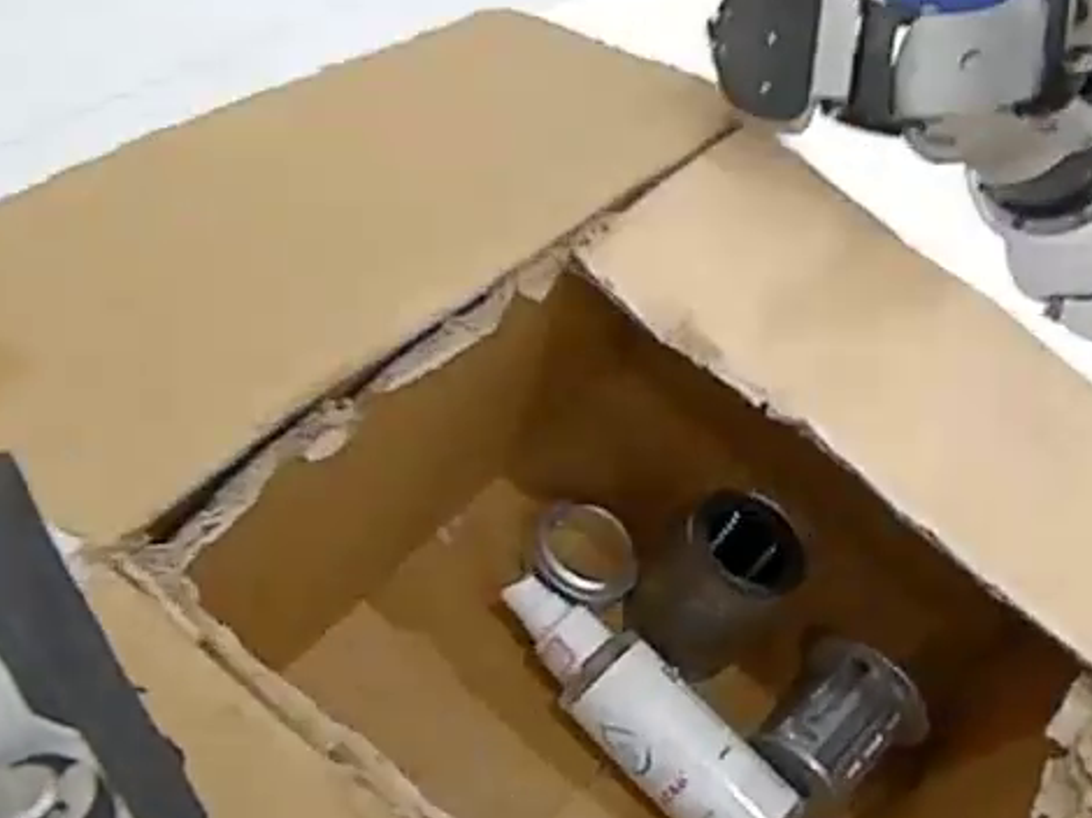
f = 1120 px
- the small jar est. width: 4.5 cm.
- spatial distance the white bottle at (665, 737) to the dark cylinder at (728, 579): 6.2 cm.
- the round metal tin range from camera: 45.4 cm.
